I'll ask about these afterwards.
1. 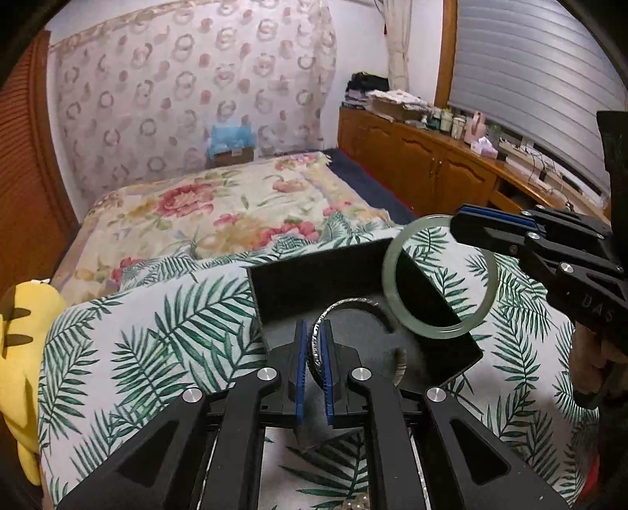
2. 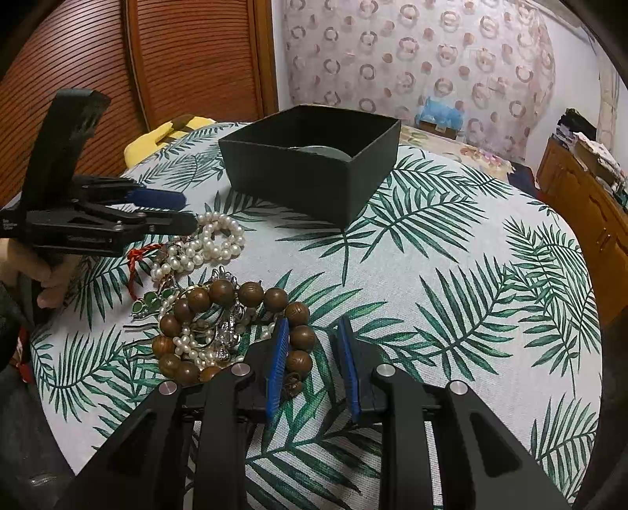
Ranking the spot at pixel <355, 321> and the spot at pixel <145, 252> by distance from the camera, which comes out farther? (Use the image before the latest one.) spot at pixel <145, 252>
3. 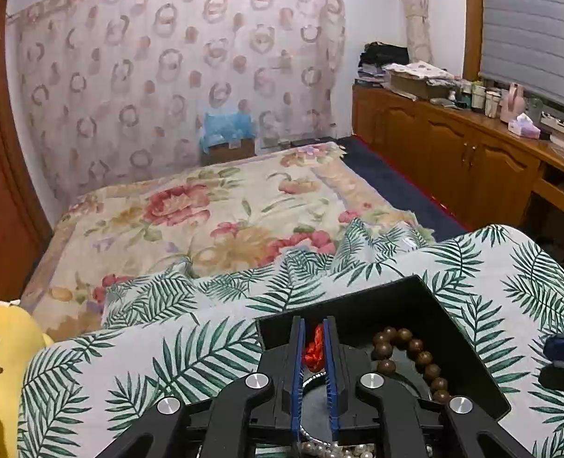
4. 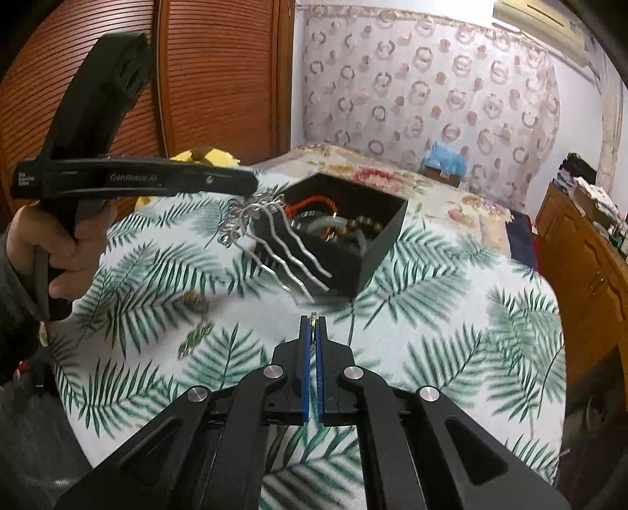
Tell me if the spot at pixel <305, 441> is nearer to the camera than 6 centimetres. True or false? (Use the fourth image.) False.
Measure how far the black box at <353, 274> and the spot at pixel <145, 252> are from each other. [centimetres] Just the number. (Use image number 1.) 74.6
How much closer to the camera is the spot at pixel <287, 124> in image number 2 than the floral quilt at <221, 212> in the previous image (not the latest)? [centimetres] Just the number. 72.4
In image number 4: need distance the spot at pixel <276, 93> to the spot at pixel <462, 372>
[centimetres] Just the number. 150.0
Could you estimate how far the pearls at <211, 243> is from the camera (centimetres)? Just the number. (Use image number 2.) 16.8
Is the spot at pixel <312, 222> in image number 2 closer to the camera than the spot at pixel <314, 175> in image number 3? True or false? True.
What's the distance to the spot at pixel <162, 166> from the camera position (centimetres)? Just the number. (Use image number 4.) 9.2
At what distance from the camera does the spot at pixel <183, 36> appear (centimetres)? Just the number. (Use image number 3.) 145.8
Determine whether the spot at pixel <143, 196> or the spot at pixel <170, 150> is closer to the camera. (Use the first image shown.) spot at pixel <143, 196>
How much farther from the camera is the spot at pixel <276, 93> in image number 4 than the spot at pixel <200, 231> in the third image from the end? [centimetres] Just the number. 95.3
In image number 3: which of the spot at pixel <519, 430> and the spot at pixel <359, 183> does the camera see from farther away spot at pixel <359, 183>
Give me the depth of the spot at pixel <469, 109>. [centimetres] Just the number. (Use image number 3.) 129.7
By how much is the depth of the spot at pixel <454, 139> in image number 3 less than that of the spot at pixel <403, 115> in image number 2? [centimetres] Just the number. 40.0
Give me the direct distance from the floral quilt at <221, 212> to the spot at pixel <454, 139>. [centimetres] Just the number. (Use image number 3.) 119.7
